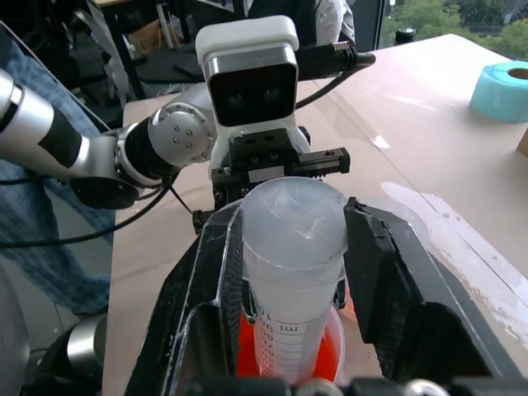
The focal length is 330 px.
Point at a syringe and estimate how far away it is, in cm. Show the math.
Position in the image: (294, 235)
Edges: (249, 281), (340, 279)
Size in pixels = √((340 - 249)² + (281 - 279)²) = 91 px
True size ≈ 3.1 cm
Depth = focal length × true size / size in pixels = 330 × 3.1 / 91 = 11.2 cm
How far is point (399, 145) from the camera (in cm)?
45.9
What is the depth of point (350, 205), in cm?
9.8
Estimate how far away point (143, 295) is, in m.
0.331
